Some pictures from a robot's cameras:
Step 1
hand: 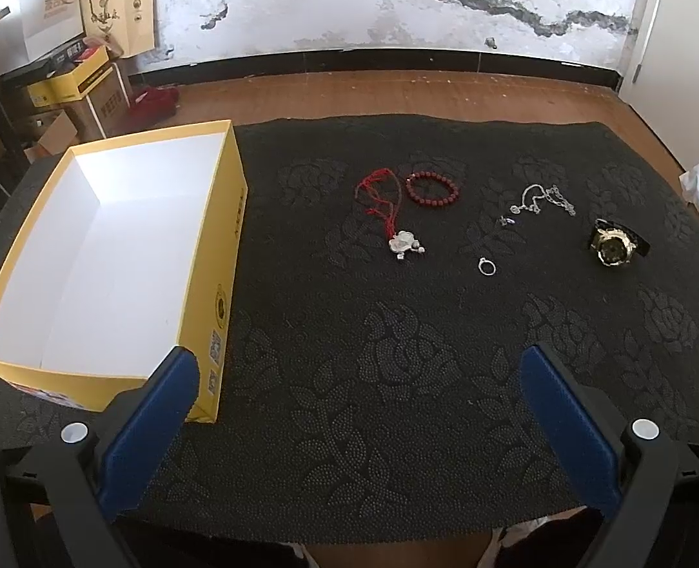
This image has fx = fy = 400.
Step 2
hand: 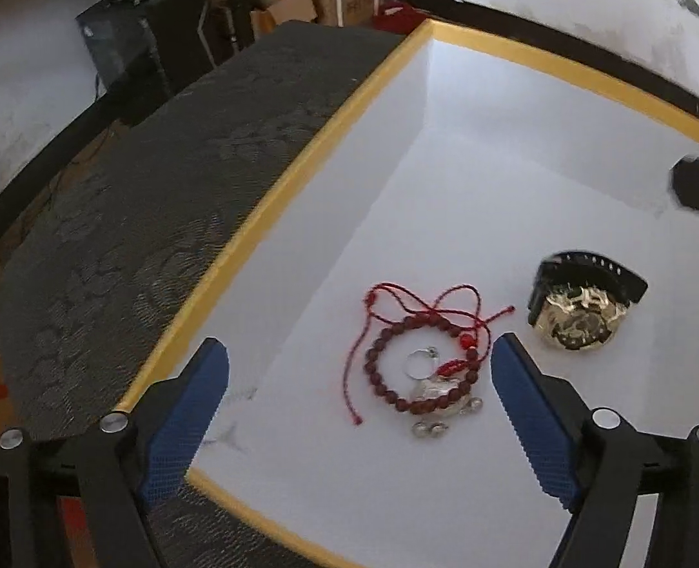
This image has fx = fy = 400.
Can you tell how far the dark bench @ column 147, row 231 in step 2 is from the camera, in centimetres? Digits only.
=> 29.0
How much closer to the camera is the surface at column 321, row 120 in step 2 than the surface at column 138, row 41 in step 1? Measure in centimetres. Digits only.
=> 89.6
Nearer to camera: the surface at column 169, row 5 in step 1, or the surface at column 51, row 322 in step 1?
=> surface at column 51, row 322 in step 1
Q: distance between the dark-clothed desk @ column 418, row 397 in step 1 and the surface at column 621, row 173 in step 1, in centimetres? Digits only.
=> 49.7
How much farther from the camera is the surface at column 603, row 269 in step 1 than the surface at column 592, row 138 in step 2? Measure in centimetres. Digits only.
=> 16.3
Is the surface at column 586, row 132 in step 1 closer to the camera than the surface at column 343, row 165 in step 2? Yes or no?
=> no
